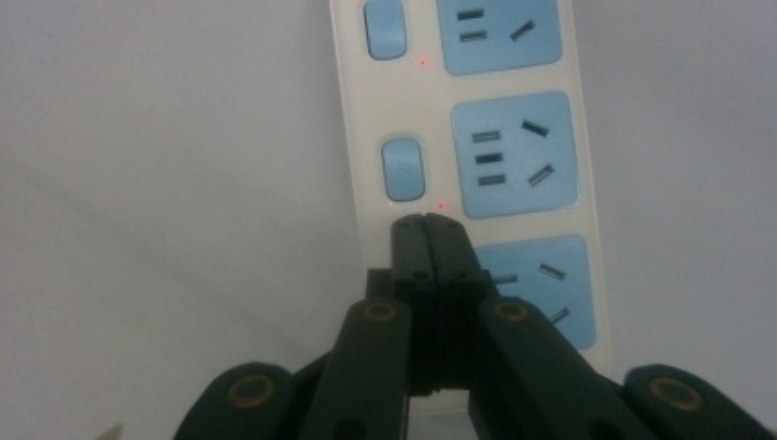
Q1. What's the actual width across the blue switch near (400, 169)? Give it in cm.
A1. 1.1 centimeters

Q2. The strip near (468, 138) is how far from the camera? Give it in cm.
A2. 11.6 centimeters

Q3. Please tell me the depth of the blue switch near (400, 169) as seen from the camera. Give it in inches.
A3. 4.6 inches

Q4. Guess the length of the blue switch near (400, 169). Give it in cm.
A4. 1.9 centimeters

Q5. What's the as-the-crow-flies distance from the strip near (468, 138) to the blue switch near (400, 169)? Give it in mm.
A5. 22 millimeters

